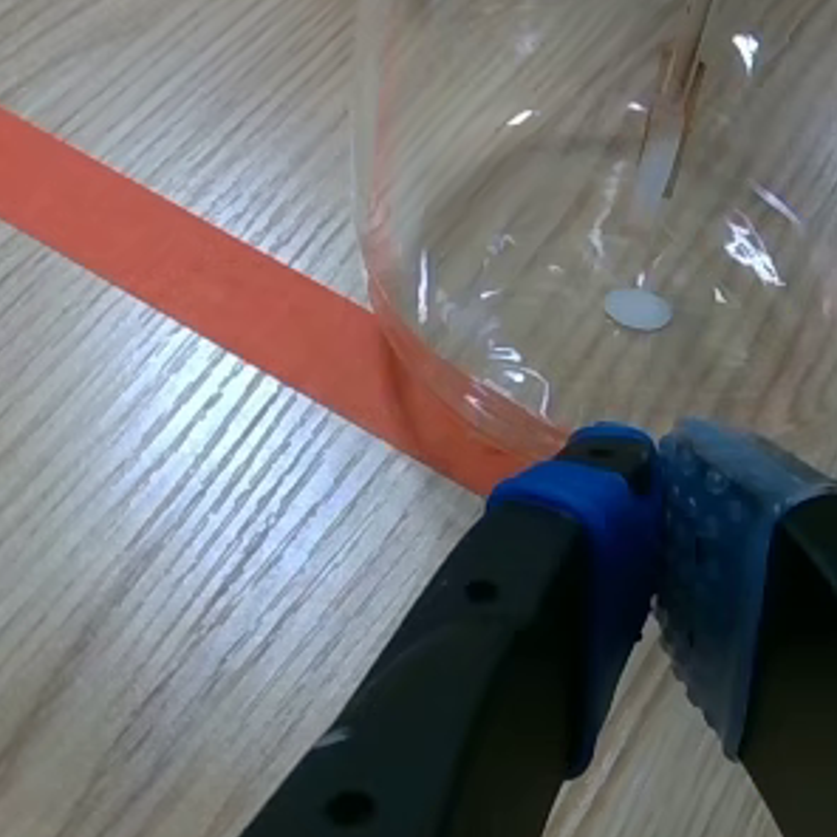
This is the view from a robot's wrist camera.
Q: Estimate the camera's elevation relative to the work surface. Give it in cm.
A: 16.1 cm
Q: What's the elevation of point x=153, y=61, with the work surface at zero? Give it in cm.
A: 0.0 cm
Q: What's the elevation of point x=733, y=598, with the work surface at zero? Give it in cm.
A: 6.2 cm
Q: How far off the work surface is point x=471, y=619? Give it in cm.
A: 7.9 cm
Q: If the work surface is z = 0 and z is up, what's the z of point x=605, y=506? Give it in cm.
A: 6.6 cm
